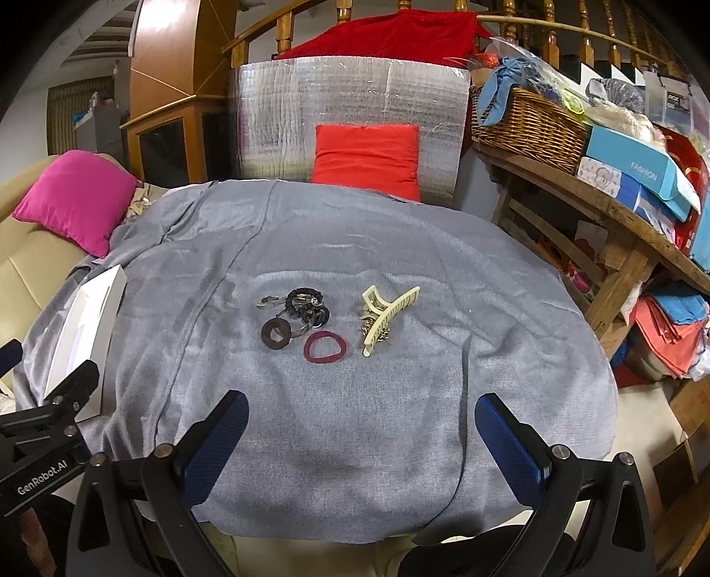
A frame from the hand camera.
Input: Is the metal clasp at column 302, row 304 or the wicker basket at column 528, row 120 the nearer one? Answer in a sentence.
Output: Of the metal clasp at column 302, row 304 and the wicker basket at column 528, row 120, nearest the camera position is the metal clasp.
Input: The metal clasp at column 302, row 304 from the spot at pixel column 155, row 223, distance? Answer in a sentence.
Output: The distance of the metal clasp at column 302, row 304 from the spot at pixel column 155, row 223 is about 24.0 inches.
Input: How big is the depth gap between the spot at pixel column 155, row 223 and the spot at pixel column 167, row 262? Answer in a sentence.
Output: With the spot at pixel column 167, row 262 set to zero depth, the spot at pixel column 155, row 223 sits at 4.0 inches.
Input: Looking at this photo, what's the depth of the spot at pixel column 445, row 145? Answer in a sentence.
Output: From the look of it, the spot at pixel column 445, row 145 is 36.8 inches from the camera.
